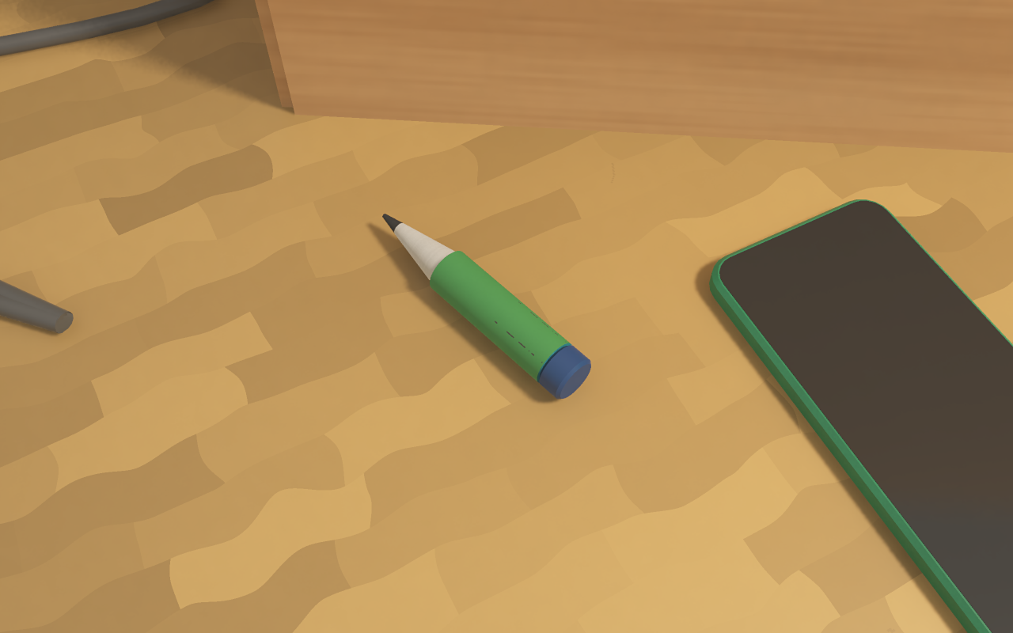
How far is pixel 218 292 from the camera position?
0.315m

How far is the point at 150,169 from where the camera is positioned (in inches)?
13.50

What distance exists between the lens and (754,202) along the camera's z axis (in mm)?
337

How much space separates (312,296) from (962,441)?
0.199 metres

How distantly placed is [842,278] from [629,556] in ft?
0.372

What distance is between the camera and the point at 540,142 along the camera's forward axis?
351 mm

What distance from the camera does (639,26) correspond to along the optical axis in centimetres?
31.4

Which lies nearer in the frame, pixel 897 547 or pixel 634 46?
pixel 897 547

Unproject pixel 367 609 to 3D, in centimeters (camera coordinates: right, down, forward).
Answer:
(-3.7, 7.7, 26.1)

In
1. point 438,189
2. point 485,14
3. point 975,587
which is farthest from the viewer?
point 438,189

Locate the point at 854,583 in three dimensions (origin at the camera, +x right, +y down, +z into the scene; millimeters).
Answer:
(94, 72, 266)

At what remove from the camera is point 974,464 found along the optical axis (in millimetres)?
276

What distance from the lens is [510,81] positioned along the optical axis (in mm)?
337

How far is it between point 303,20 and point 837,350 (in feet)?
0.649

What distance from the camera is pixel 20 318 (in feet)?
0.998

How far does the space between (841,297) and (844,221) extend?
0.099 ft

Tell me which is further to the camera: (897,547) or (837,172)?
(837,172)

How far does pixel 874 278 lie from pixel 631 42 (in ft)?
0.352

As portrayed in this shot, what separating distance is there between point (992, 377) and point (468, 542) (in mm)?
161

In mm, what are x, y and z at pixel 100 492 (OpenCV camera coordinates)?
(-114, 50, 278)

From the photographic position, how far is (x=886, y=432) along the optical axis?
0.923 feet

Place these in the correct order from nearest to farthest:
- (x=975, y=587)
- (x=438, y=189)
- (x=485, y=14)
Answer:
(x=975, y=587) → (x=485, y=14) → (x=438, y=189)

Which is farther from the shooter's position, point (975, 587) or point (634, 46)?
point (634, 46)
